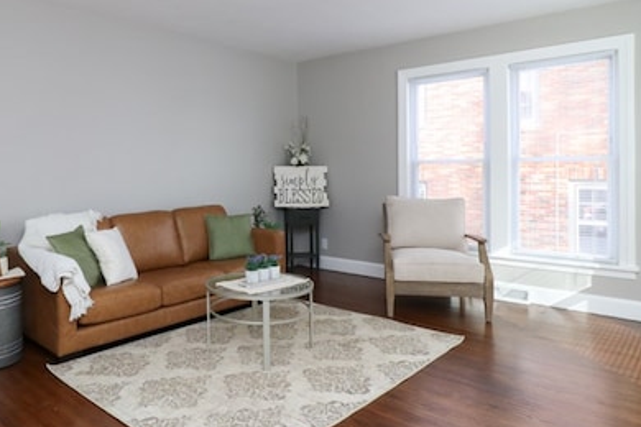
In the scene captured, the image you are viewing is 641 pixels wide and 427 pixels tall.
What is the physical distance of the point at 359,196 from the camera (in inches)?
224

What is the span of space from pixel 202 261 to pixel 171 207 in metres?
0.74

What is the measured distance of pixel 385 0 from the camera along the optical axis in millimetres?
3909

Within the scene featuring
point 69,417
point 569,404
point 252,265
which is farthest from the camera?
point 252,265

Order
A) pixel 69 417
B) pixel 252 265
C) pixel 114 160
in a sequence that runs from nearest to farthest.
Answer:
pixel 69 417, pixel 252 265, pixel 114 160

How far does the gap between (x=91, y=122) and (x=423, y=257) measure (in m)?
3.17

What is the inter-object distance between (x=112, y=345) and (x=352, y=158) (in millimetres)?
3530

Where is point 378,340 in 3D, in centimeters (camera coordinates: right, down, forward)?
(40, 92, 351)

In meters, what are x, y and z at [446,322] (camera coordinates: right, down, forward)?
(1.01, 0.89, 4.03)

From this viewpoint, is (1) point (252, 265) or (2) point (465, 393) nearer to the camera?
(2) point (465, 393)

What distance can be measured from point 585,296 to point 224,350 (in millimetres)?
3254

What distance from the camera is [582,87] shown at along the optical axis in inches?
174

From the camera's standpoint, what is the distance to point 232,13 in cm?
404

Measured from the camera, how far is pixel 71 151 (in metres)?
3.75

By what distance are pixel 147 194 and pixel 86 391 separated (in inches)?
88.7

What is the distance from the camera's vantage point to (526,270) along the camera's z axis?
472cm

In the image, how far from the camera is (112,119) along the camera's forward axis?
13.3 feet

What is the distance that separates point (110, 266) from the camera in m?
3.25

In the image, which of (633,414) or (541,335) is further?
(541,335)

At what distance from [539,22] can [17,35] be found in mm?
4592

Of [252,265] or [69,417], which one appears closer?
[69,417]

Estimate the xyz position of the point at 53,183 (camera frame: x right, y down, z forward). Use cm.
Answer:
(-227, -26, 364)

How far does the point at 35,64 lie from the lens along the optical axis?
3.48 meters
